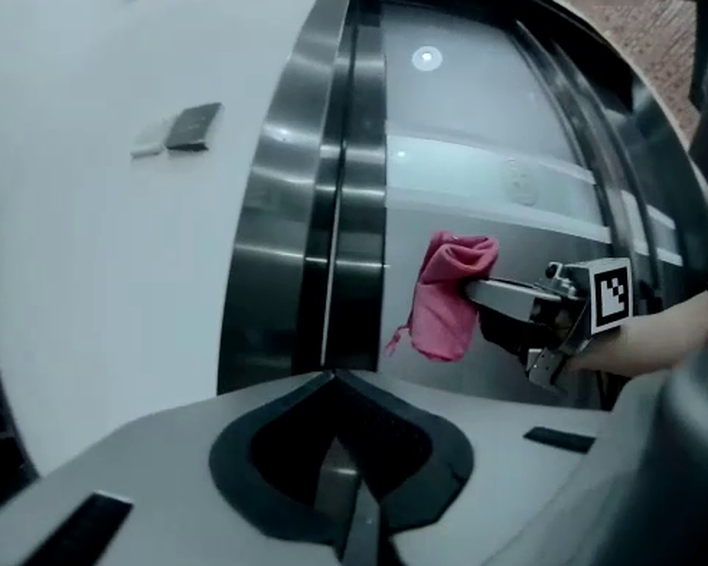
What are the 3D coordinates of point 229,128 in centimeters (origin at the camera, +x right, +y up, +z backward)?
(-19.1, 23.6, -25.3)

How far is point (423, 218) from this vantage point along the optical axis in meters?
0.43

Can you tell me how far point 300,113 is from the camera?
0.685 feet

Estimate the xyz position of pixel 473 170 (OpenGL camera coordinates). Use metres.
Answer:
(0.286, 0.254, -0.436)

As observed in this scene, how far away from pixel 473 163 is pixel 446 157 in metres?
0.07

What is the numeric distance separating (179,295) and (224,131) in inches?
10.10

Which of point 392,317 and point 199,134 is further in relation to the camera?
point 392,317

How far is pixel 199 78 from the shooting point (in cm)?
25.8

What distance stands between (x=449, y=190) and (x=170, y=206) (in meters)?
0.53

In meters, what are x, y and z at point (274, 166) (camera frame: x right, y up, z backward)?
(-0.084, 0.124, -0.202)

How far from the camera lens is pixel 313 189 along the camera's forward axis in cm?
20.4

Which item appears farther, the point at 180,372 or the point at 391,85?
the point at 391,85

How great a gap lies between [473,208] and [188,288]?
538mm

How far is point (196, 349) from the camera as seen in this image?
0.741ft

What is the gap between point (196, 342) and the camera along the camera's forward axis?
226mm

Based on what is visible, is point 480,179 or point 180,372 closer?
point 180,372

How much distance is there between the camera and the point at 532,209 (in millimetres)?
422

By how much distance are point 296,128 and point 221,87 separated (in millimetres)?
253

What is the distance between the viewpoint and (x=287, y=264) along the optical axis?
196 millimetres

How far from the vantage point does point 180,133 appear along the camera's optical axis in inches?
9.74

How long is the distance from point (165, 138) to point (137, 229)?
173 millimetres
